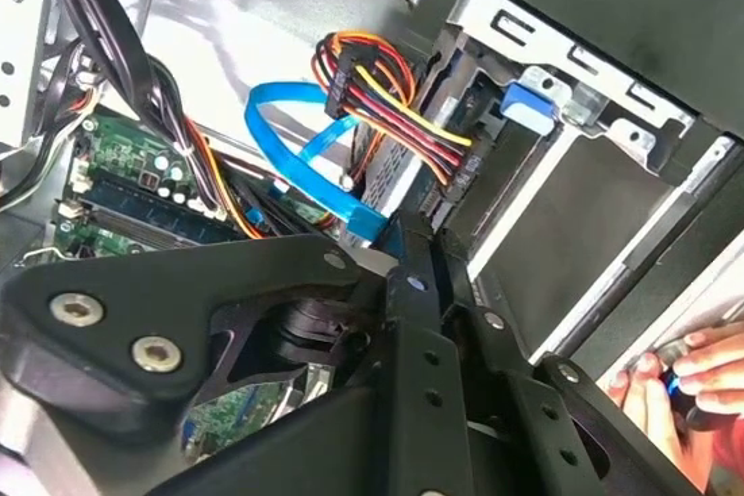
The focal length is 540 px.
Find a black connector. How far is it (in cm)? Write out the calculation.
Pixel: (354, 56)
Opposite edges: (329, 115), (364, 45)
Apparent size = √((364 - 329)² + (115 - 45)²) = 78 px
True size ≈ 2.5 cm
Depth = focal length × true size / apparent size = 540 × 2.5 / 78 = 17.3 cm
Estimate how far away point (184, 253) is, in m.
0.093
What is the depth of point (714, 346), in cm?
40.4
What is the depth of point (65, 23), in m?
0.221
